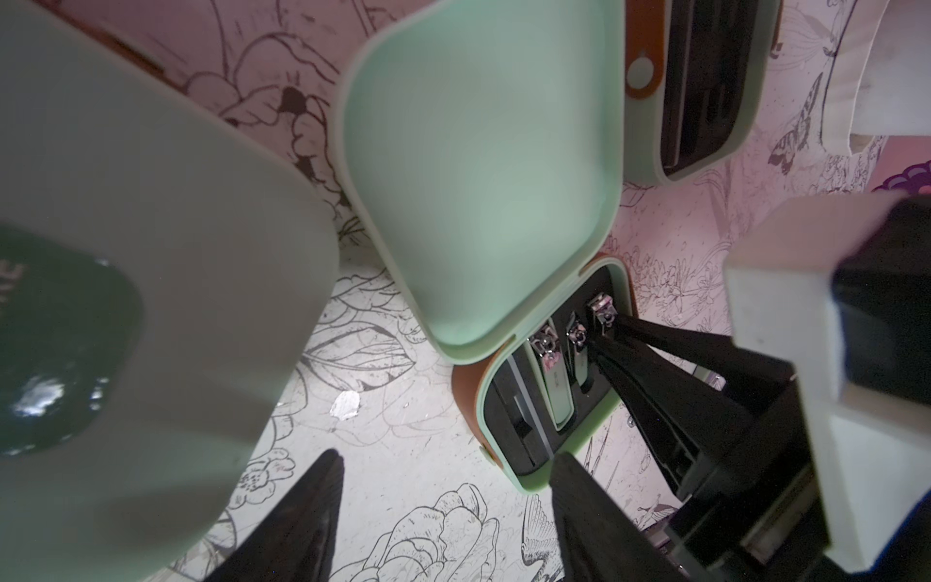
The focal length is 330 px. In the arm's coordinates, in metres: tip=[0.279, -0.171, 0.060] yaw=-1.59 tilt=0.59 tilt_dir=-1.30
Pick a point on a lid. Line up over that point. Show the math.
Lid: at (476, 128)
Going straight down, the gripper lands at: (387, 385)
Offset right in the picture ≈ 0.032 m
Offset up in the picture ≈ 0.091 m
Picture right, in the arm's axes = (cos(yaw), sin(yaw)) = (cos(-1.59), sin(-1.59)) = (-0.019, -1.000)
Picture up, in the arm's axes = (-sin(yaw), cos(yaw)) = (1.000, -0.019)
Move = offset right × picture right + offset up × picture up = 0.032 × (-0.019, -1.000) + 0.091 × (1.000, -0.019) = (0.090, -0.034) m
Goal = tip + move = (0.279, -0.171) + (0.090, -0.034) = (0.369, -0.205) m
Length of the move = √(0.090² + (-0.034)²) = 0.096 m
Lined up to begin with (within 0.02 m)? 0.096 ≥ 0.02, so no
